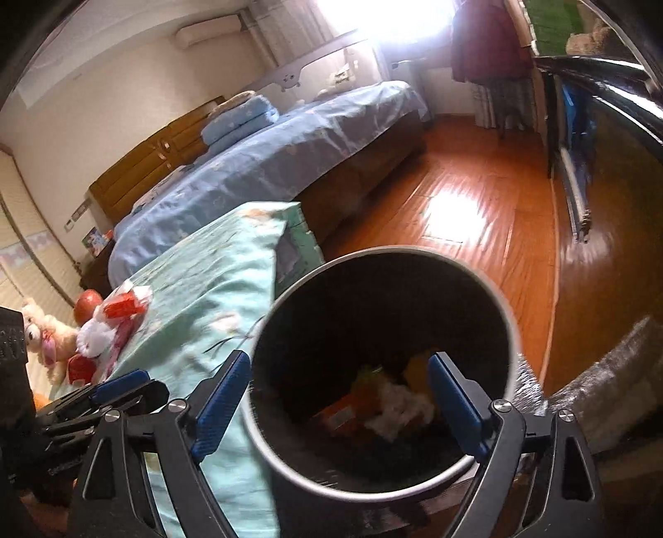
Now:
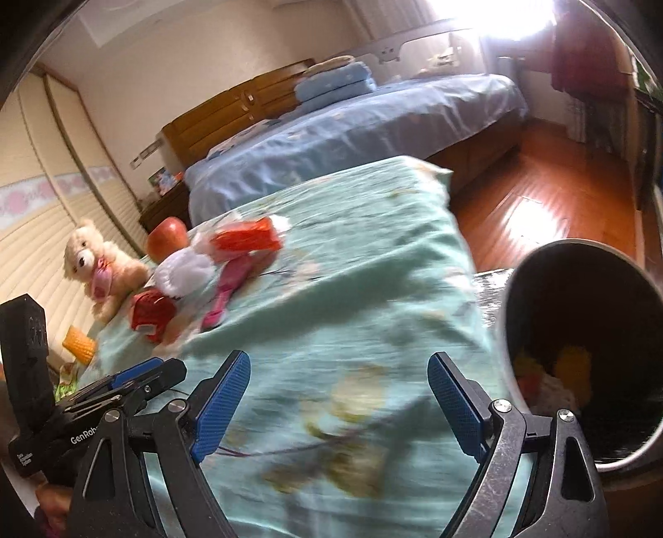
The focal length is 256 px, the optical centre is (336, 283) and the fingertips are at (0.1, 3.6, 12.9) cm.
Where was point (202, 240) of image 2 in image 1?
[99, 312]
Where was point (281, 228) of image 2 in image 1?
[142, 296]
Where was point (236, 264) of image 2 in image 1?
[123, 326]
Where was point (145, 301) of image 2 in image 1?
[74, 363]
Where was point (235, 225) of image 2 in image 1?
[115, 298]
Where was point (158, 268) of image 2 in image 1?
[77, 337]
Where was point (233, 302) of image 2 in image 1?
[120, 356]
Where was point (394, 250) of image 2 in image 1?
[189, 305]
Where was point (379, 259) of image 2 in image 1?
[177, 315]
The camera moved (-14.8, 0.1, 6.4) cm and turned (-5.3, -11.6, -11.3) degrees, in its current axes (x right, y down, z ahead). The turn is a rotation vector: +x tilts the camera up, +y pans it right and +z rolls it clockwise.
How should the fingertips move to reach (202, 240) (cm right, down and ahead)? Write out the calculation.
Match in image 1: (99, 312)
Lens distortion: too large to triangulate
Depth ≈ 26.2 cm
Right of the camera ≈ -15.4 cm
Down from the camera ≈ -5.0 cm
From the fingertips = (right, down, depth) - fingertips = (-15.4, -5.0, 26.2) - (0.1, 3.6, 12.9) = (-15.5, -8.6, 13.3) cm
If I closed now, would that point be between the fingertips? no
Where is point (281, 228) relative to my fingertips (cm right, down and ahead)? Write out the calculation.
Match in image 1: (142, 296)
Lens distortion: too large to triangulate
Depth ≈ 26.5 cm
Right of the camera ≈ -5.9 cm
Down from the camera ≈ -6.0 cm
From the fingertips = (right, down, depth) - fingertips = (-5.9, -6.0, 26.5) - (0.1, 3.6, 12.9) = (-6.0, -9.6, 13.6) cm
If I closed now, would that point be between the fingertips? no
